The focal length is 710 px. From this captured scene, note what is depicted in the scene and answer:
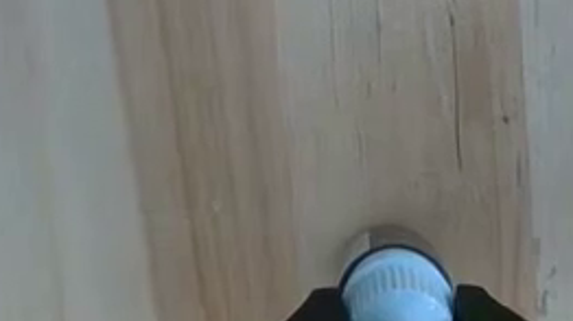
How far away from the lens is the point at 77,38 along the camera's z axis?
13.4cm

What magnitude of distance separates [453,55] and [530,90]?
1.5cm

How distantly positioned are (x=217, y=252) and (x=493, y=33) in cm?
6.3

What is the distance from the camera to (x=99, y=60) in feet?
0.439

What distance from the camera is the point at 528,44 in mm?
124

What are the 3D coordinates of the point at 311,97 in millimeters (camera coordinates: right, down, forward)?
(5, -11, 130)

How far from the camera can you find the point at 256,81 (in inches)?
5.14

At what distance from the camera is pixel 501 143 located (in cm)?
12.6

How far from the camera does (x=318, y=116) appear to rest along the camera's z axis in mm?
130

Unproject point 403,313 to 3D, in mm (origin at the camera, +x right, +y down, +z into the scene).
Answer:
(16, 20, 93)

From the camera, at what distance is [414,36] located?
0.127m

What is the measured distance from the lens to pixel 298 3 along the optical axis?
0.423 feet

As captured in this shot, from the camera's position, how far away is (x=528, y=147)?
125mm

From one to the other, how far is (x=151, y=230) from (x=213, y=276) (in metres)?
0.014

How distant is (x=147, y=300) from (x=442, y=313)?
0.062 metres

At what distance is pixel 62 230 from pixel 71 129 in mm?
19

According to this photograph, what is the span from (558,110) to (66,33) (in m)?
0.089

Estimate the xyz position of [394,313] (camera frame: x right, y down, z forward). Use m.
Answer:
(0.015, 0.020, 0.094)
